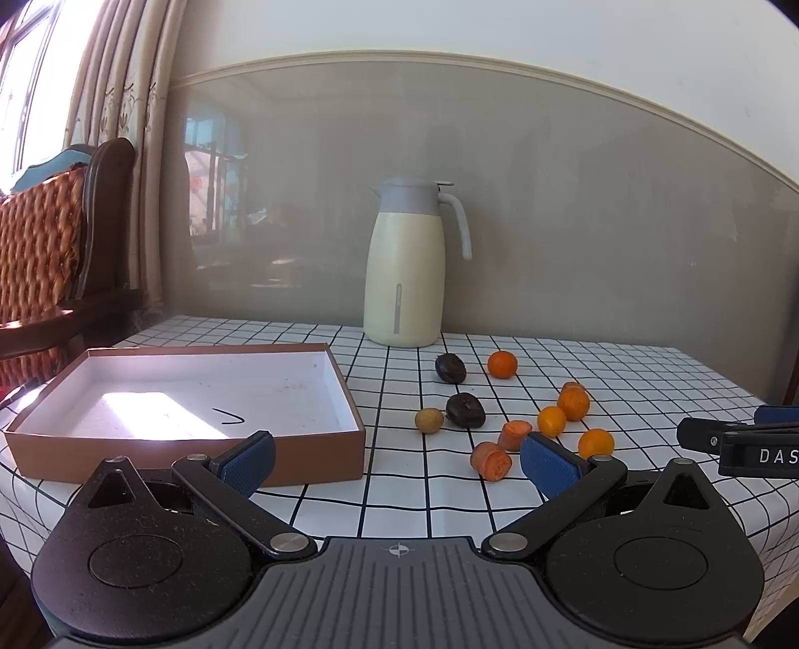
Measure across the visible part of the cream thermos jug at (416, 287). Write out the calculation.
Actual span ≈ 26.7 cm
Edge pixels: (412, 347), (425, 180)
Span in the image = sqrt((425 - 412)^2 + (347 - 180)^2) = 168 px
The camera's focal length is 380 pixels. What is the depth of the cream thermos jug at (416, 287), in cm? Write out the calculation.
Depth = focal length * actual span / span in the image = 380 * 26.7 / 168 = 60.4 cm
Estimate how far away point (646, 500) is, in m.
0.065
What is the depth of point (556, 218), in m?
0.662
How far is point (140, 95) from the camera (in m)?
0.535
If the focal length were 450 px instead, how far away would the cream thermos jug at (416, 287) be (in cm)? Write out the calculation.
Depth = focal length * actual span / span in the image = 450 * 26.7 / 168 = 71.5 cm
